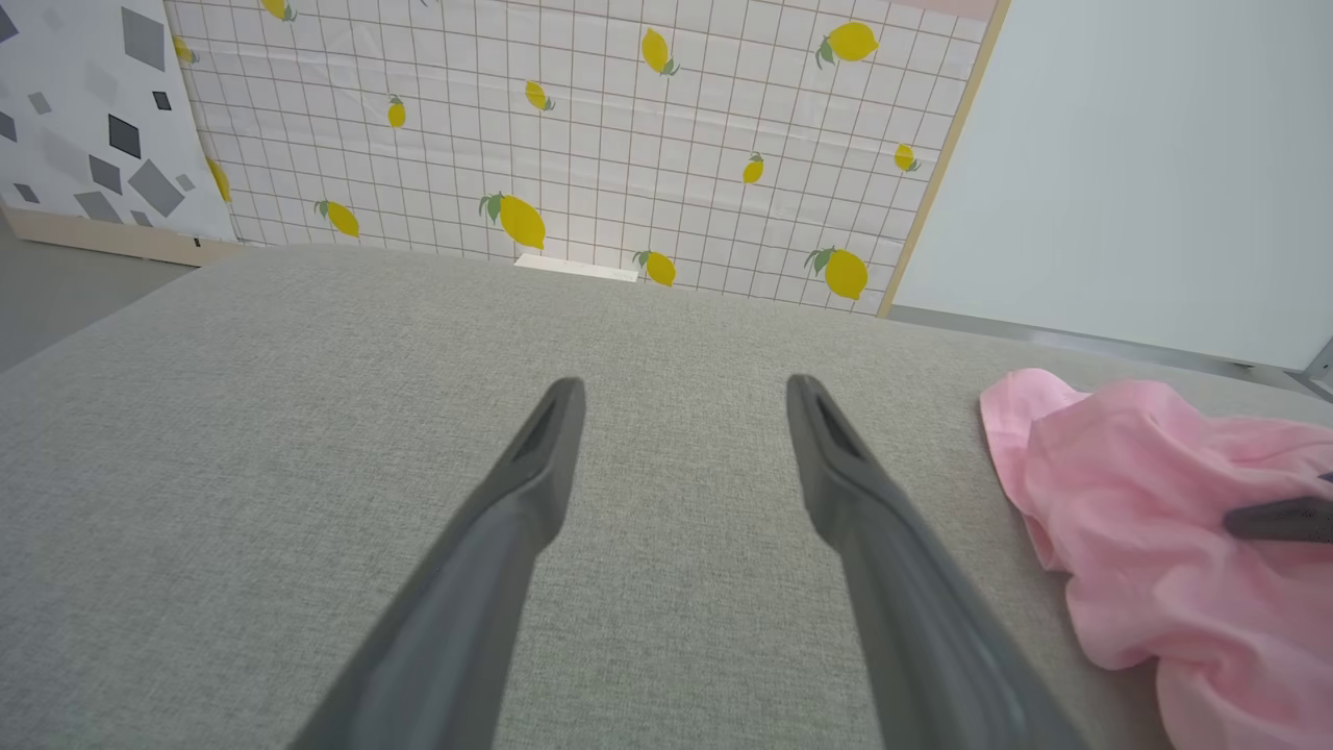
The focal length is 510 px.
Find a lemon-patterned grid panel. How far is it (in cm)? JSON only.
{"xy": [582, 123], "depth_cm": 78.4}
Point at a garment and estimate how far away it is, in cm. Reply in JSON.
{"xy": [1125, 522], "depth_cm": 18.4}
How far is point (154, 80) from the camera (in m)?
0.781
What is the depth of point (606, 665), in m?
0.163
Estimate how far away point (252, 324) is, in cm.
29.7
